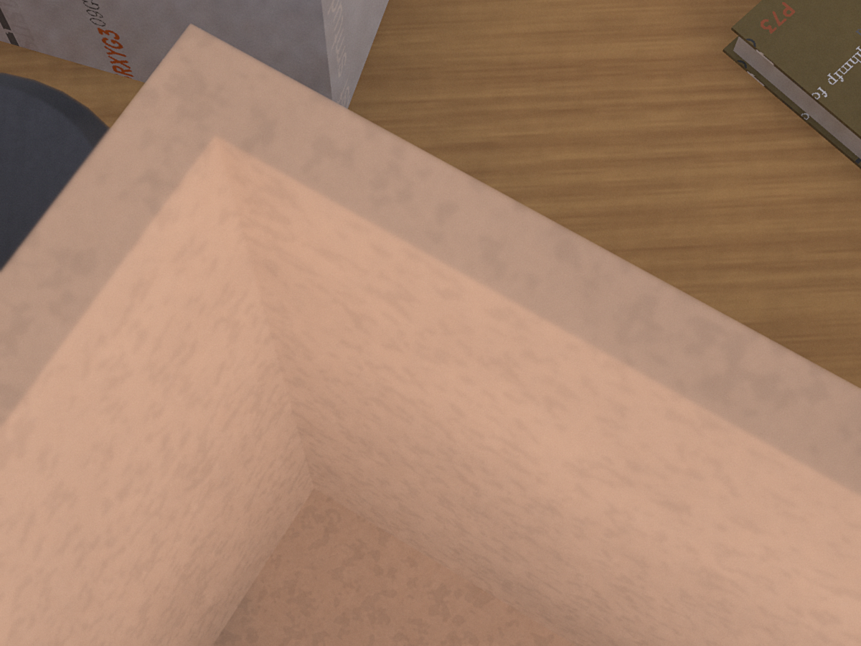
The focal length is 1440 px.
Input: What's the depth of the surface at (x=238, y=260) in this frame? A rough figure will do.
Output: approx. 0.19 m
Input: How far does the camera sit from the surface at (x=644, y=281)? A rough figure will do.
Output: approx. 0.16 m
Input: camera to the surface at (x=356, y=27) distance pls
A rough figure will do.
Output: approx. 0.34 m
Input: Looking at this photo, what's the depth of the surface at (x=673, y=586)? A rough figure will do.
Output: approx. 0.22 m
